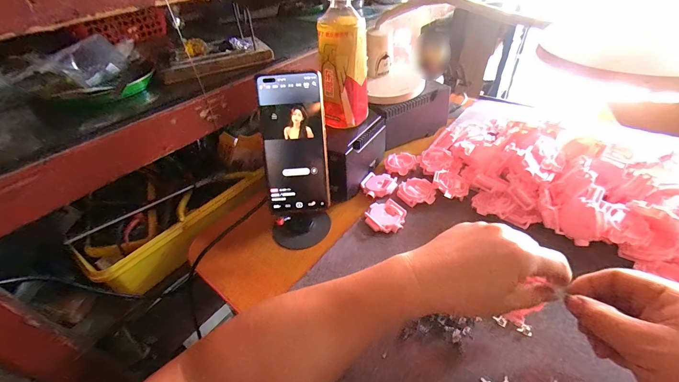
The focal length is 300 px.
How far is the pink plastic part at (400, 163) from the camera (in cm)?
50.7
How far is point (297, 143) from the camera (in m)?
0.353
